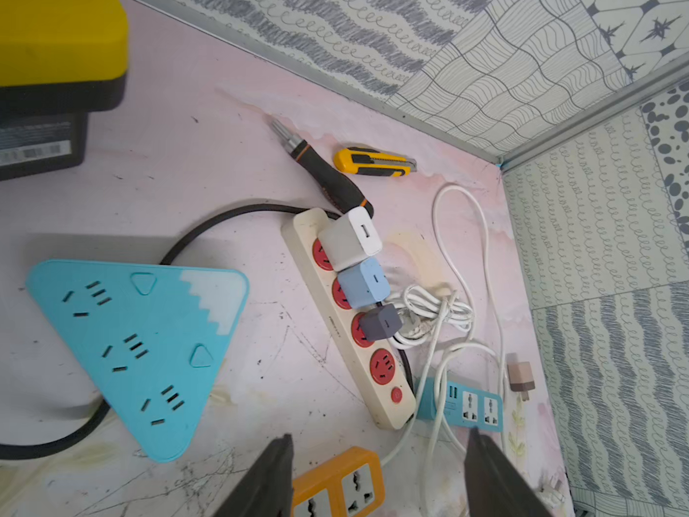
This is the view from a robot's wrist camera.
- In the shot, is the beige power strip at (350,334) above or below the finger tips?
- The beige power strip at (350,334) appears above the finger tips in the shot.
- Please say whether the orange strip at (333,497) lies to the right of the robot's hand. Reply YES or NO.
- NO
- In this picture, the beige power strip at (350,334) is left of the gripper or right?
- Left, as far as I can tell.
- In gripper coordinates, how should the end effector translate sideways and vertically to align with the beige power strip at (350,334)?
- You'd move 3.2 cm to the left and 13.2 cm down.
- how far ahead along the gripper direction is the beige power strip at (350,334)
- That'd be 22.8 cm.
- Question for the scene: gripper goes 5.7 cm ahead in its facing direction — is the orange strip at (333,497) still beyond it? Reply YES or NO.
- YES
